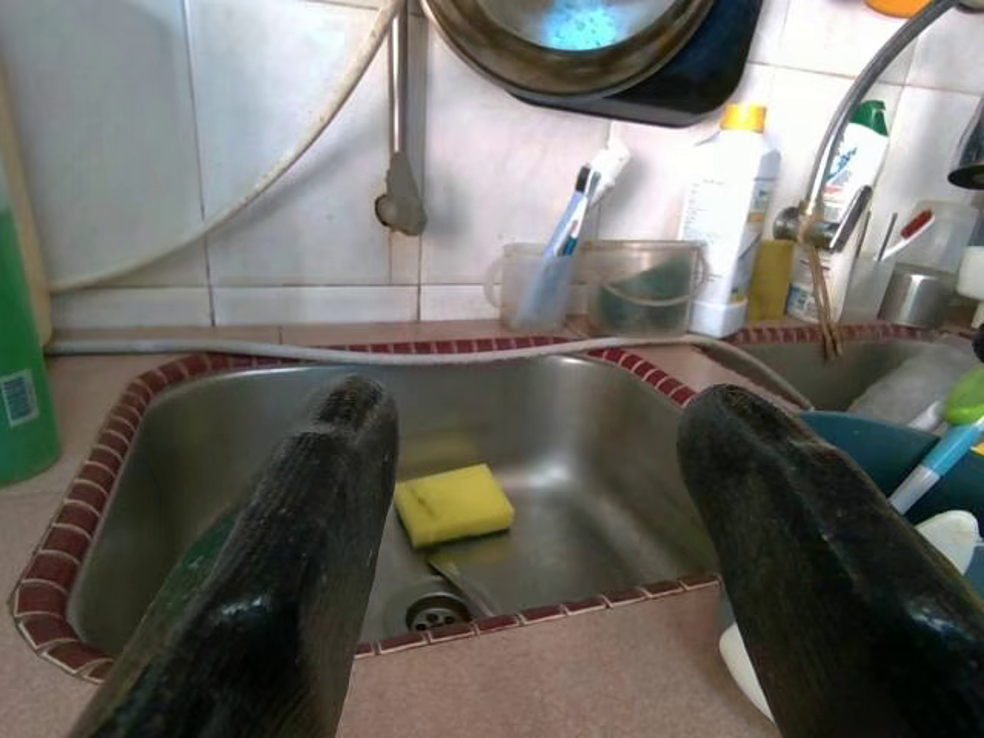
The yellow sponge at column 449, row 506 is how far from the camera? Answer in inches.
Answer:
approximately 21.7 in
How long is the yellow sponge at column 449, row 506 in actual size? Answer in inches.
Answer:
approximately 3.8 in
